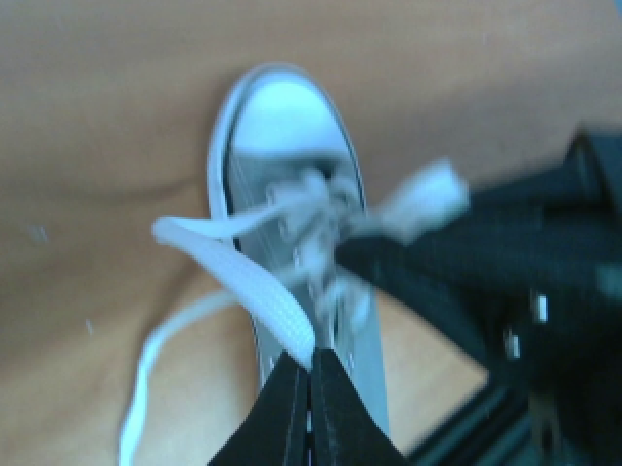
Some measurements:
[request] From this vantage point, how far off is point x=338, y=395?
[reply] 2.7 inches
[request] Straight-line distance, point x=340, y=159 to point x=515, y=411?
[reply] 9.3 inches
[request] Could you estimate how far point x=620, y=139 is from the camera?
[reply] 4.5 inches
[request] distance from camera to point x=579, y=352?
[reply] 4.1 inches
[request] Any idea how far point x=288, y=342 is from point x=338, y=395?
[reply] 1.0 inches
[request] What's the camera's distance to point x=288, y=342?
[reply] 3.6 inches
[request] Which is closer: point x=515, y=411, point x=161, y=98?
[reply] point x=161, y=98
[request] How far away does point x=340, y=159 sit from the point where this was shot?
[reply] 8.2 inches
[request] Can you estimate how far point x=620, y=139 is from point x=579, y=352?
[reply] 2.6 inches
